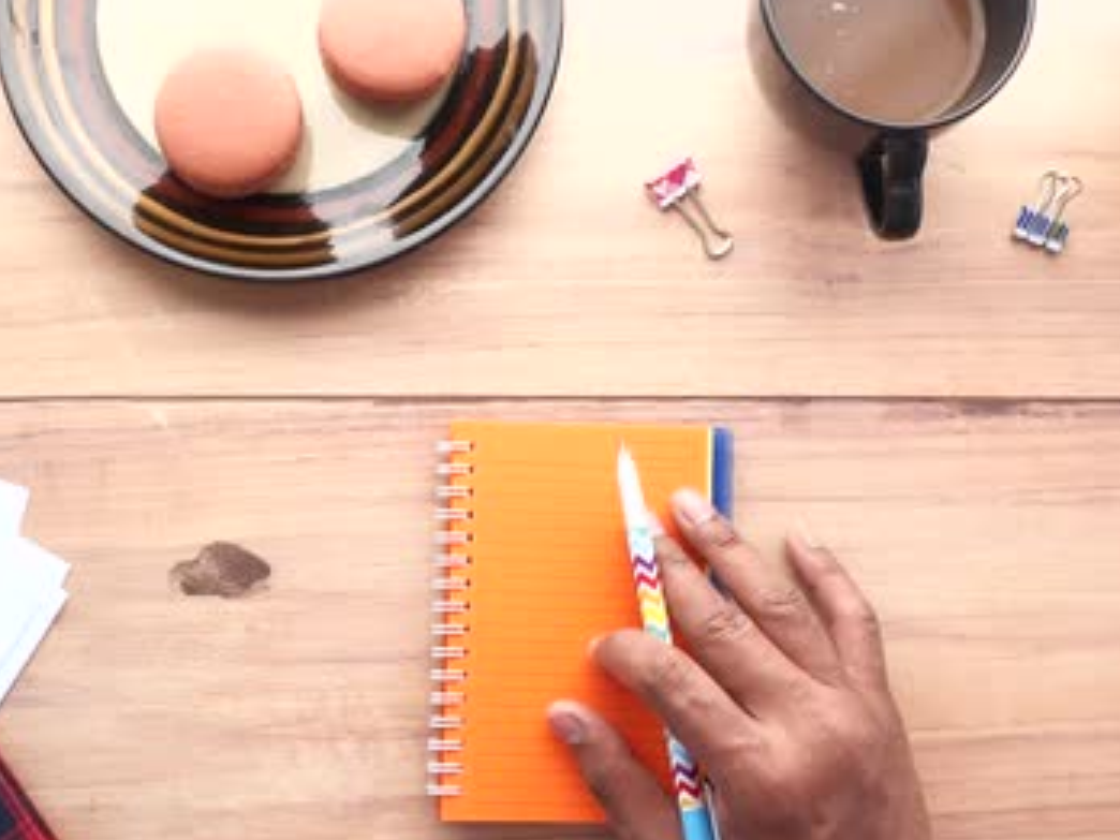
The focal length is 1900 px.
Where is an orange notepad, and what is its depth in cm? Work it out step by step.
Position in the image: (542, 603)
Opposite edges: (484, 819), (587, 426)
Apparent size = √((587 − 484)² + (819 − 426)²) = 406 px
True size ≈ 12.5 cm
Depth = focal length × true size / apparent size = 1900 × 12.5 / 406 = 58.5 cm
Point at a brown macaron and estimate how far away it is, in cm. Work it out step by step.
Position in the image: (230, 120)
Opposite edges: (191, 56), (265, 188)
Apparent size = √((265 − 191)² + (188 − 56)²) = 151 px
True size ≈ 4.5 cm
Depth = focal length × true size / apparent size = 1900 × 4.5 / 151 = 56.6 cm
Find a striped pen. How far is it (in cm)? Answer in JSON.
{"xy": [680, 757], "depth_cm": 57.2}
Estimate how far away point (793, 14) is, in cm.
57.3
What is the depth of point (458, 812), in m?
0.578
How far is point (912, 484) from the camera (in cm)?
60.2
